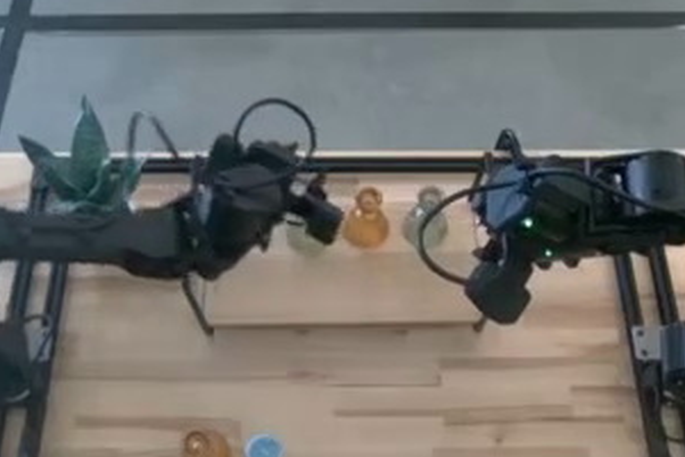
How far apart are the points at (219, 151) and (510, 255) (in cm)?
36.4
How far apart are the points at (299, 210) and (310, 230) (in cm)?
2.8
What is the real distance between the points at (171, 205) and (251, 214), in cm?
11.1
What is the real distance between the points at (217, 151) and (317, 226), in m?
0.15
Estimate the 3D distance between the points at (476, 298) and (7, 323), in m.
0.58
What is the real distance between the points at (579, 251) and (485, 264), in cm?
9.5
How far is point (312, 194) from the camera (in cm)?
86.7
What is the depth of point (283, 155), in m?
0.81
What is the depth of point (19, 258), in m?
0.71
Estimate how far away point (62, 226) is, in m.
0.72
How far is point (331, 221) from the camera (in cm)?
84.3
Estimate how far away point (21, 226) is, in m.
0.70
